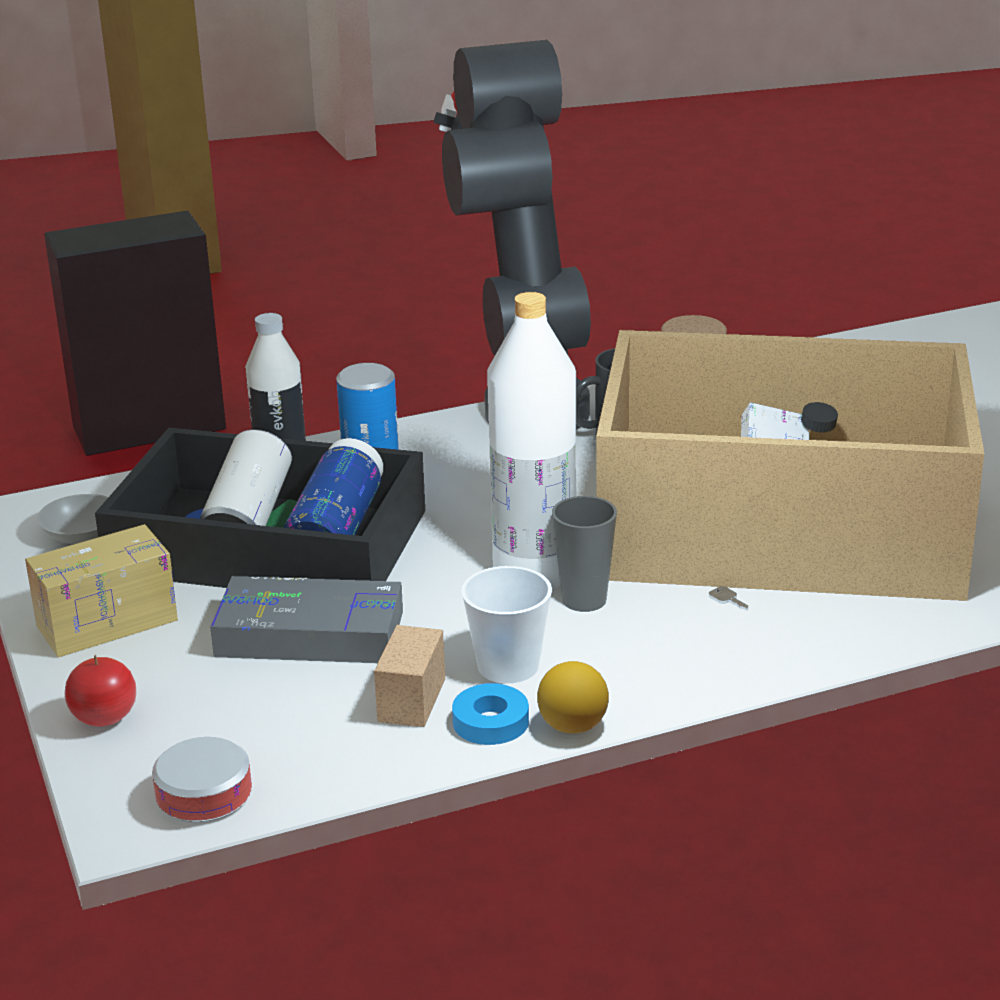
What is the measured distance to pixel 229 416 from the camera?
3.705 meters

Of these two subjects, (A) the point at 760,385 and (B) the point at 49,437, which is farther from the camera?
(B) the point at 49,437

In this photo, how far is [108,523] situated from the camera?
1967mm

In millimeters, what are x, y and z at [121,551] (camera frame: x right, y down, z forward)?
(-379, 52, 1882)

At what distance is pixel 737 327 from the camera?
13.194 feet

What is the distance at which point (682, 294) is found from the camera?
4184 millimetres

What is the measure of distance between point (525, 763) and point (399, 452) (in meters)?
0.490

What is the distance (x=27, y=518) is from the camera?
2111mm

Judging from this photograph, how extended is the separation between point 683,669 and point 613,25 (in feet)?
12.435

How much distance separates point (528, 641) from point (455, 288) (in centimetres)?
253.9

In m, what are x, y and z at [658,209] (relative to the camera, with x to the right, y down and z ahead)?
(0.393, -0.719, 4.651)

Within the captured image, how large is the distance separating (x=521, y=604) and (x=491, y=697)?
116 millimetres

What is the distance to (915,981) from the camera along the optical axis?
2.308 metres

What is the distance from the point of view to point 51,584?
1.830m

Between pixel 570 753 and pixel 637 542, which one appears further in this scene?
pixel 637 542

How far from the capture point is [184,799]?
63.74 inches

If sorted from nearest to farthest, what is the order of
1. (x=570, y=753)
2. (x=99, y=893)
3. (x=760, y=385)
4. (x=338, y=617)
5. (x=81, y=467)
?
(x=99, y=893) < (x=570, y=753) < (x=338, y=617) < (x=760, y=385) < (x=81, y=467)
